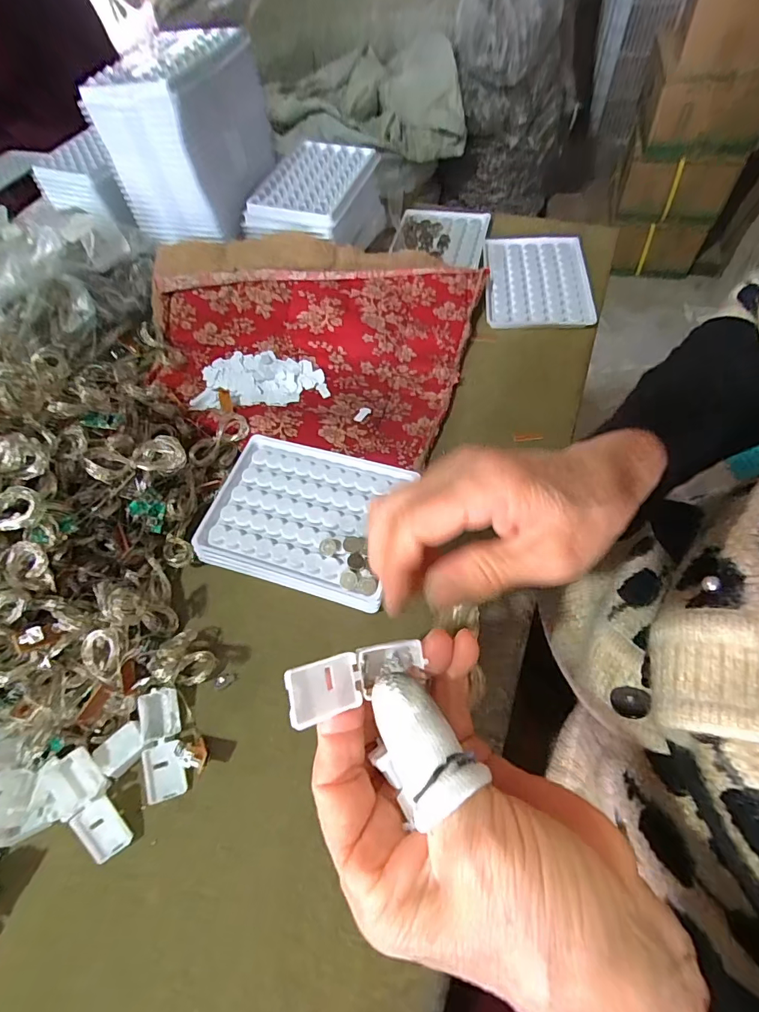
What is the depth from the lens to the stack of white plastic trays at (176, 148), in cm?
40.8
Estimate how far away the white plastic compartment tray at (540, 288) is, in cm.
43.4
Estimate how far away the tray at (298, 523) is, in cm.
30.5
